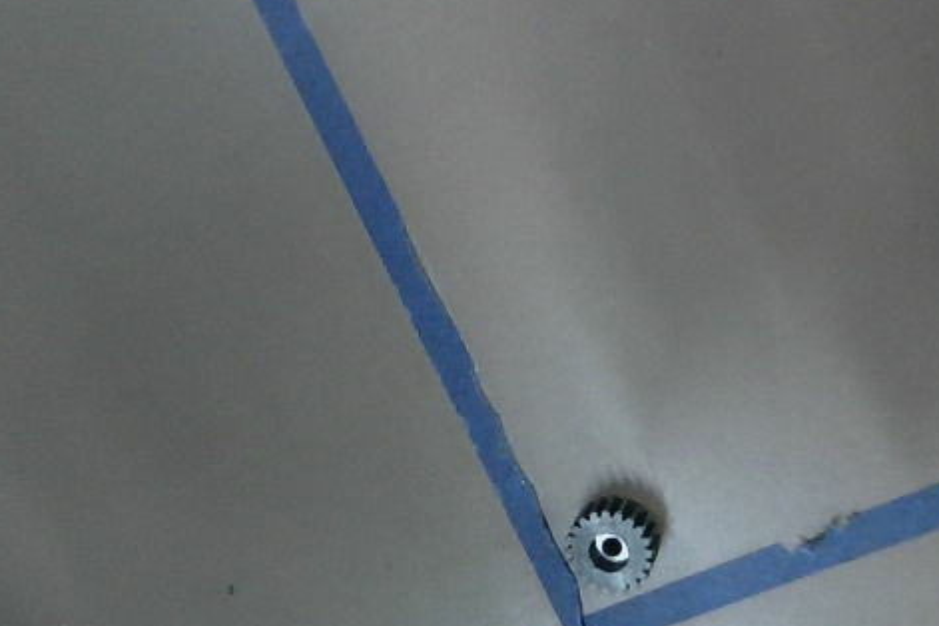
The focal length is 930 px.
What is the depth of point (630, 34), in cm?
21.0
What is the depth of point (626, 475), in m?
0.230
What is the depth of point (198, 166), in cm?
24.5
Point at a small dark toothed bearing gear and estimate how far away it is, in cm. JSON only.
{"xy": [611, 547], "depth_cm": 23.4}
